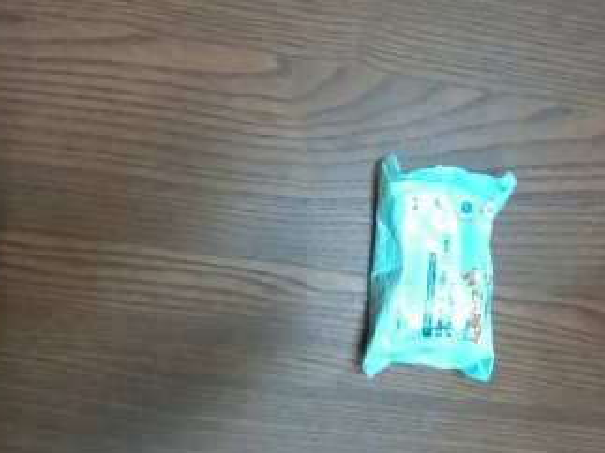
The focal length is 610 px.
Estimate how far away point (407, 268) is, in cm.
35.5
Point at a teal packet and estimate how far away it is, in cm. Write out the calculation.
Pixel: (442, 201)
Edges: (424, 364), (449, 168)
Apparent size = √((449 - 424)² + (364 - 168)²) = 198 px
True size ≈ 11.6 cm
Depth = focal length · true size / apparent size = 610 · 11.6 / 198 = 35.7 cm
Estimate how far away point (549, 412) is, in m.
0.393
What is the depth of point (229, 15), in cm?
35.6
